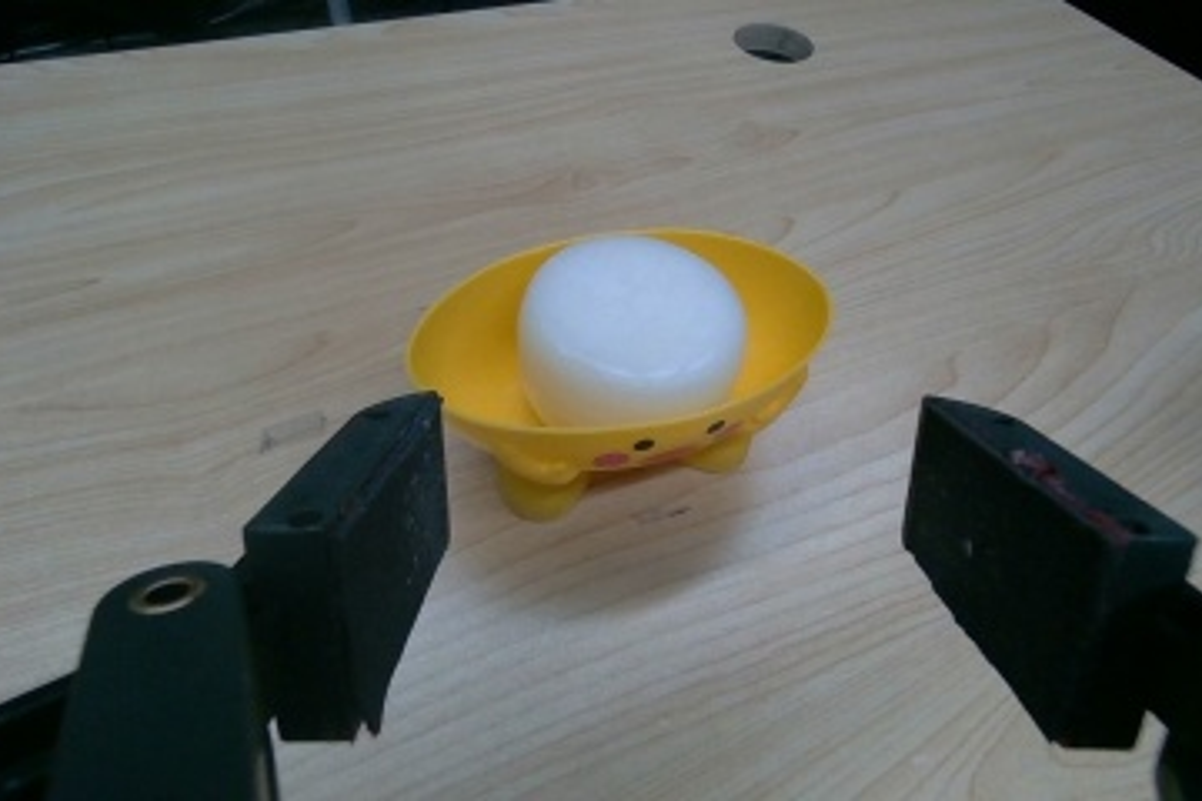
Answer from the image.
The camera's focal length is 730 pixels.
- Edge to edge, how wide is the round white soap-like block?
(1) 6.3 centimeters (2) 3.1 centimeters
- 1
- From this vantage point, how far off is the round white soap-like block?
(1) 35.5 centimeters (2) 19.7 centimeters
- 2
- distance camera the yellow bowl
(1) 7.9 centimeters (2) 4.8 centimeters (3) 21.3 centimeters (4) 13.0 centimeters
- 3
